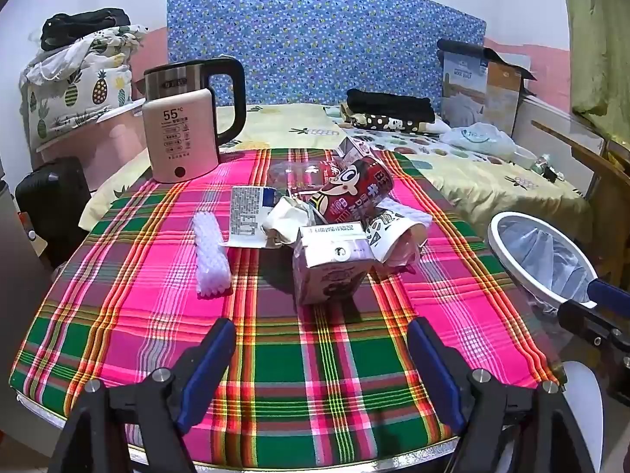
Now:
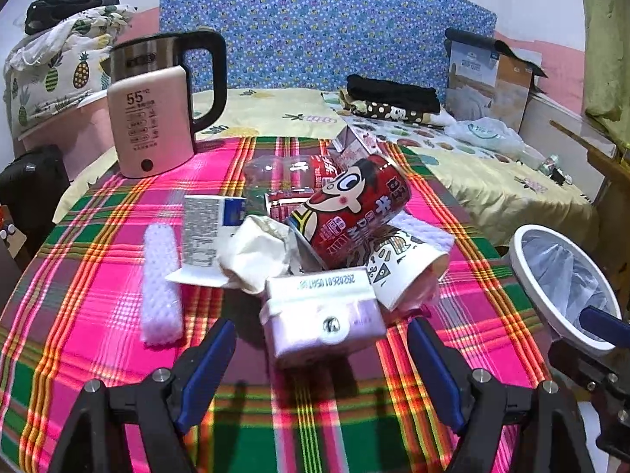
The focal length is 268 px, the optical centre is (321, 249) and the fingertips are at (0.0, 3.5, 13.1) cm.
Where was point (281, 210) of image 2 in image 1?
[301, 199]
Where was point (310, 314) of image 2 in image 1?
[326, 245]
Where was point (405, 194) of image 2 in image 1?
[388, 183]
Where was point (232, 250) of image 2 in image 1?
[272, 218]
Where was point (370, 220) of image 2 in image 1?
[364, 201]
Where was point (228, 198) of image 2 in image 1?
[266, 187]
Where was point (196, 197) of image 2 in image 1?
[242, 187]
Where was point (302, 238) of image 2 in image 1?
[318, 213]
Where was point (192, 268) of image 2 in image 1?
[239, 236]
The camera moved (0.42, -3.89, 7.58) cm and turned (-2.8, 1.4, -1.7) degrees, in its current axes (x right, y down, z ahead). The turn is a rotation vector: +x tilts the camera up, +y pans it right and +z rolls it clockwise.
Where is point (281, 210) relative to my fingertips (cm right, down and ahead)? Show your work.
Same point in image 1: (301, 199)
Lens distortion: small
Without the rotation = (301, 199) rotated by (2.8, -1.4, 1.7) degrees = (296, 185)
Parallax in y = 185 − 210 = -25 px
Pixels from centre = 185 − 249 = -64 px
Depth = (focal length × move down − pixels from centre × move ahead) / parallax = (268 × (-3.89) − (-64) × 7.58) / (-25) = (-1042.52 − (-485.12)) / (-25) = -557.4 / (-25) = 22.3 cm
Right of the camera = (x − centre x) × depth / focal length = (281 − 321) × 22.3 / 268 = -3.3 cm
Down from the camera = (y − centre y) × depth / focal length = (210 − 249) × 22.3 / 268 = -3.2 cm
From the fingertips = (right, down, depth) − fingertips = (-3.3, -3.2, 22.3) − (0.0, 3.5, 13.1) = (-3.3, -6.7, 9.2) cm
Would closing now pinch that exact spot? no
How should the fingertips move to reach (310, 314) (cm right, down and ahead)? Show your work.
Same point in image 1: (326, 245)
Lens distortion: small
Without the rotation = (326, 245) rotated by (2.8, -1.4, 1.7) degrees = (320, 232)
Parallax in y = 232 − 314 = -82 px
Pixels from centre = 232 − 249 = -17 px
Depth = (focal length × move down − pixels from centre × move ahead) / parallax = (268 × (-3.89) − (-17) × 7.58) / (-82) = (-1042.52 − (-128.86)) / (-82) = -913.66 / (-82) = 11.1 cm
Right of the camera = (x − centre x) × depth / focal length = (310 − 321) × 11.1 / 268 = -0.5 cm
Down from the camera = (y − centre y) × depth / focal length = (314 − 249) × 11.1 / 268 = 2.7 cm
From the fingertips = (right, down, depth) − fingertips = (-0.5, 2.7, 11.1) − (0.0, 3.5, 13.1) = (-0.5, -0.8, -2.0) cm
Would closing now pinch that exact spot? maybe
